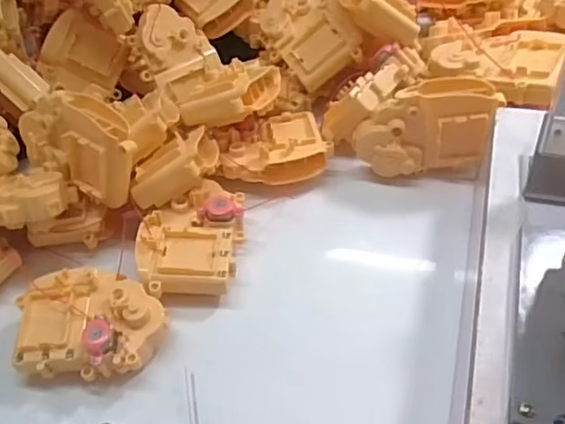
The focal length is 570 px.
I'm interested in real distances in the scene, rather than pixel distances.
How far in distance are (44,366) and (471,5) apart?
1.572 feet

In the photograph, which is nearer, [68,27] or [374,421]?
[374,421]

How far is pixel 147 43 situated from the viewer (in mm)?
476

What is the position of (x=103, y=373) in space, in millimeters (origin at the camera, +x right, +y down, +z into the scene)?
(-112, 101, 338)

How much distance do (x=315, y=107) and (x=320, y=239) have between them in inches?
5.61

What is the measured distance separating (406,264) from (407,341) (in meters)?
0.067

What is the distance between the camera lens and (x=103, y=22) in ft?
1.529

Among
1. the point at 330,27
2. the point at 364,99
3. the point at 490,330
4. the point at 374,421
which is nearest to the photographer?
the point at 490,330

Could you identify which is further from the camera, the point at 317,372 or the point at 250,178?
the point at 250,178

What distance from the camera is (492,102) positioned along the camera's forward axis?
42.5 cm

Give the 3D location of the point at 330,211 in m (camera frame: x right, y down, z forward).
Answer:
(0.036, 0.001, 0.454)

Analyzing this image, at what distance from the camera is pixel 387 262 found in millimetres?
423

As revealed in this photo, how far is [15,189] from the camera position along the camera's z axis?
0.375 m

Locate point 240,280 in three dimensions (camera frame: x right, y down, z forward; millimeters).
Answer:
(-31, 50, 407)

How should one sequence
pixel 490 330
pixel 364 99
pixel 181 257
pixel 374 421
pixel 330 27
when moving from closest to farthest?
pixel 490 330, pixel 374 421, pixel 181 257, pixel 364 99, pixel 330 27

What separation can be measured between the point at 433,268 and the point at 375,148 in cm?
10.1

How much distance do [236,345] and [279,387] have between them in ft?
0.133

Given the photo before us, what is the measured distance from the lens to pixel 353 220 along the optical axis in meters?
0.449

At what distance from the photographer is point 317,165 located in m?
0.464

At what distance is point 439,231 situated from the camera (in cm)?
43.2

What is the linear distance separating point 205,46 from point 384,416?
0.347 meters

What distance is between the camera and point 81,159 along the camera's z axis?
394 millimetres

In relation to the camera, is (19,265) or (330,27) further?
(330,27)
